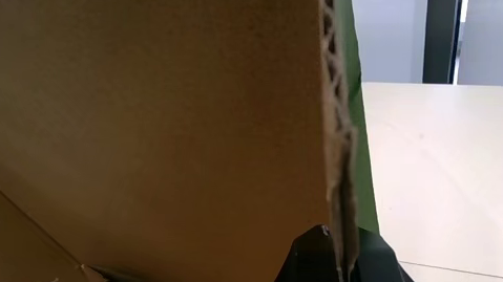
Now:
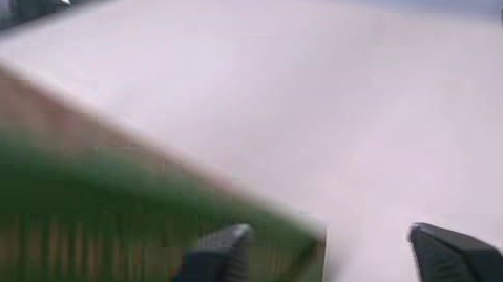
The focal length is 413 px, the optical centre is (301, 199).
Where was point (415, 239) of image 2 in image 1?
on the gripper
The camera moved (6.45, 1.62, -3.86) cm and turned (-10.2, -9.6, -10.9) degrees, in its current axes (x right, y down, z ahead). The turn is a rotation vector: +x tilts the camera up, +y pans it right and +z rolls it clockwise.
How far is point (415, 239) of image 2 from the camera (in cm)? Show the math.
Match in image 1: it moves with the camera, so can't triangulate
Depth ≈ 10.7 cm
